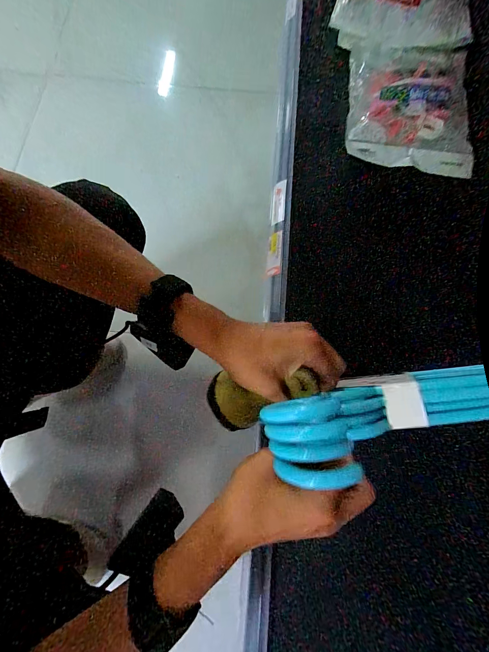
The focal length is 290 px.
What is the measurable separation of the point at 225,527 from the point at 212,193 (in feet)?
2.80

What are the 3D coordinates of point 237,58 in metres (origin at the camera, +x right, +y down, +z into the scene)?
(-0.013, -0.457, 0.498)

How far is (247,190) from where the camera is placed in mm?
869

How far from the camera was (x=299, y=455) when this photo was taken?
255 millimetres

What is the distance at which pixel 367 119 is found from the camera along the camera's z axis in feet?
2.16

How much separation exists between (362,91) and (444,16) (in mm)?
289

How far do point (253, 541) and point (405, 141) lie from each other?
0.82 meters

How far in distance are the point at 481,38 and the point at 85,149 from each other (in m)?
1.03

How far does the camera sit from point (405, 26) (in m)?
0.78

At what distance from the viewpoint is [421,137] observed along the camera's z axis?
67.7 centimetres

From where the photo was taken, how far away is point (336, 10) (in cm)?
82.0

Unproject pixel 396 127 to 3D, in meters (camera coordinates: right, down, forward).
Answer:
(0.349, -0.456, 0.671)

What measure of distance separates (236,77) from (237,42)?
0.09 meters

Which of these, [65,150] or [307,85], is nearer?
[65,150]

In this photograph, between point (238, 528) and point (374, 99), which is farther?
point (374, 99)

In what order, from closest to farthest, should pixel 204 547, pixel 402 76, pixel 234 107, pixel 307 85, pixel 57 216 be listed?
pixel 204 547
pixel 57 216
pixel 234 107
pixel 402 76
pixel 307 85

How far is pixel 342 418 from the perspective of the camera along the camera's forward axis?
26.2cm

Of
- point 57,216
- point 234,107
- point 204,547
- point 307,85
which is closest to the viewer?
point 204,547

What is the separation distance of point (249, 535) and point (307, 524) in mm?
45

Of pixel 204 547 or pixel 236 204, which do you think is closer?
pixel 204 547

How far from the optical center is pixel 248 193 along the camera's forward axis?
2.884ft

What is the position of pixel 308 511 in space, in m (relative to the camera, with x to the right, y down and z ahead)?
(0.049, 0.142, 0.224)

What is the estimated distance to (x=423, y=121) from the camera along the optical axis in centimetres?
68.1
